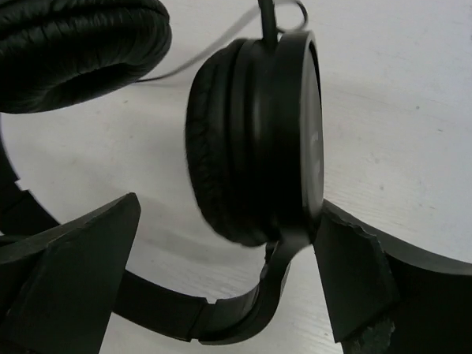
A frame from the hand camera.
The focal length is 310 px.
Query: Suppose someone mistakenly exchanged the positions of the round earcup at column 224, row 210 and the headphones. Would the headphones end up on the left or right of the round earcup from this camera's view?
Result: right
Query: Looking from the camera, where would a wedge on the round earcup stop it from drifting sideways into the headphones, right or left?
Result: left
